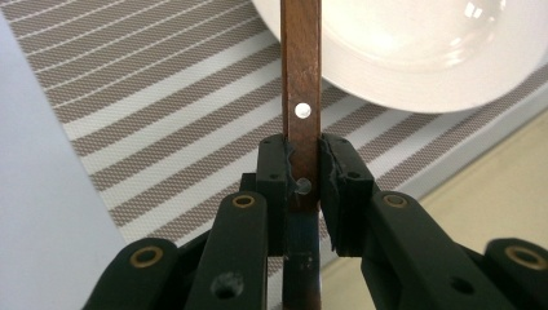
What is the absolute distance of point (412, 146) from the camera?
0.623 ft

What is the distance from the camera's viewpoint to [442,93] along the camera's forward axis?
6.50 inches

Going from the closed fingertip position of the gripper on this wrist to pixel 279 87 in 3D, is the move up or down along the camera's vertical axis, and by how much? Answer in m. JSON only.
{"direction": "up", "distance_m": 0.052}

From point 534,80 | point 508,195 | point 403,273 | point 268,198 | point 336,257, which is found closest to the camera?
point 403,273

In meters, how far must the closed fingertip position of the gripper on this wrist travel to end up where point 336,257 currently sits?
0.078

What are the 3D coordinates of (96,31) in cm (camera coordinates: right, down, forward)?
(-11.4, -7.9, 17.8)

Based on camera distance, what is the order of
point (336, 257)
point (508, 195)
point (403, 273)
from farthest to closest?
1. point (508, 195)
2. point (336, 257)
3. point (403, 273)

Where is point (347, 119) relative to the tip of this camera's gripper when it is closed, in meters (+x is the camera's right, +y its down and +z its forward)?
(0.039, -0.031, 0.074)

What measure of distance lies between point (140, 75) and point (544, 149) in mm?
283

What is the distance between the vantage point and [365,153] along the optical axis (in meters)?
0.184

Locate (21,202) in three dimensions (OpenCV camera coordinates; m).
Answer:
(-0.138, 0.026, 0.152)

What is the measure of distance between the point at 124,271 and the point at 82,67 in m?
0.167

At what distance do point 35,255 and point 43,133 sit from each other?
67 mm

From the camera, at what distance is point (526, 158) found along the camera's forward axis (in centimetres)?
19.6

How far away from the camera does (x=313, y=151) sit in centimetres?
9.4

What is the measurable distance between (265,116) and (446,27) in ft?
0.494

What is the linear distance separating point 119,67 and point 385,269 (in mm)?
184

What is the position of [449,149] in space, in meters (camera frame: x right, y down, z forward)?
(0.121, -0.004, 0.193)

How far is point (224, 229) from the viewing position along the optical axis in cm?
6.2

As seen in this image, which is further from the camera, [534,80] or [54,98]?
[534,80]

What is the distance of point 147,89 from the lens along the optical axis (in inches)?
6.86

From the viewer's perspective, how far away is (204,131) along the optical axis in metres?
0.173

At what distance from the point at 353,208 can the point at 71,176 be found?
0.524 feet

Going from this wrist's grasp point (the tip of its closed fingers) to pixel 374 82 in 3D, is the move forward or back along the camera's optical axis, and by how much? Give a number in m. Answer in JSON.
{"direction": "forward", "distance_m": 0.049}

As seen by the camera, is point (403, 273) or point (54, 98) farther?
point (54, 98)

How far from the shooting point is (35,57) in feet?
0.554

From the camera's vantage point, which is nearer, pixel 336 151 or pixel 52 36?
pixel 336 151
